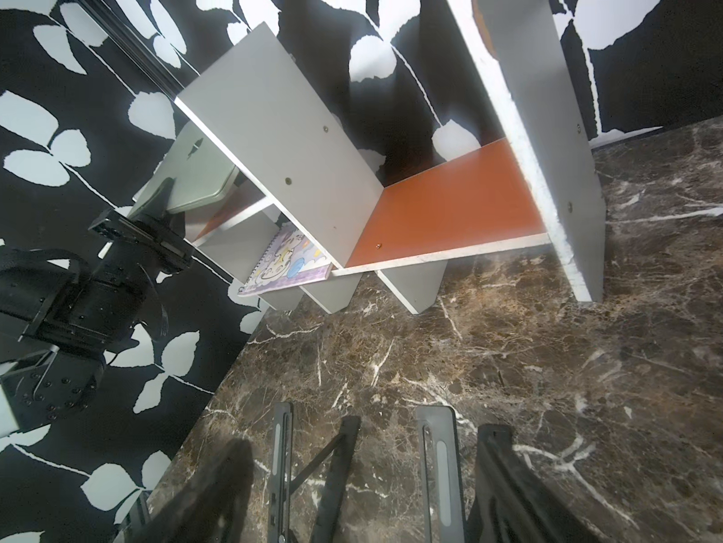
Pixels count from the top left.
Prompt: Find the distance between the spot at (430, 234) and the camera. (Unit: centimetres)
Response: I'd say 32.2 centimetres.

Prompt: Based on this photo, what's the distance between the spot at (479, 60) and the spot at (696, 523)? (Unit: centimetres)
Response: Close to 28.4 centimetres.

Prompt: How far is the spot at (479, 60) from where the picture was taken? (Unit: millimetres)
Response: Close to 161 millimetres.

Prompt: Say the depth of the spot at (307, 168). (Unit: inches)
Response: 15.1 inches from the camera.

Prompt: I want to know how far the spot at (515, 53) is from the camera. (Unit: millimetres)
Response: Roughly 180 millimetres.

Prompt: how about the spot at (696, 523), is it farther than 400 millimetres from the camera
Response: no

